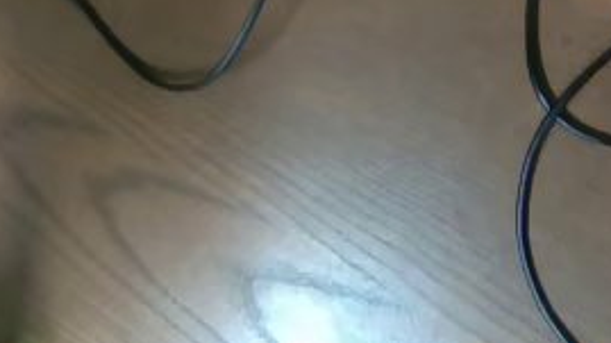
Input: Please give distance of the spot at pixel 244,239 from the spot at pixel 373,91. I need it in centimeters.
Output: roughly 11.6 centimetres
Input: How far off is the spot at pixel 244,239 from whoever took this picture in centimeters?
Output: roughly 43.8 centimetres
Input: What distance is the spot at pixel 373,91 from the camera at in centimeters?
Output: roughly 40.9 centimetres
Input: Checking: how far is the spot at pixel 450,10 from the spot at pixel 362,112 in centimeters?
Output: roughly 7.2 centimetres
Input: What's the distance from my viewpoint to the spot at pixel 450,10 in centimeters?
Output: roughly 39.4 centimetres
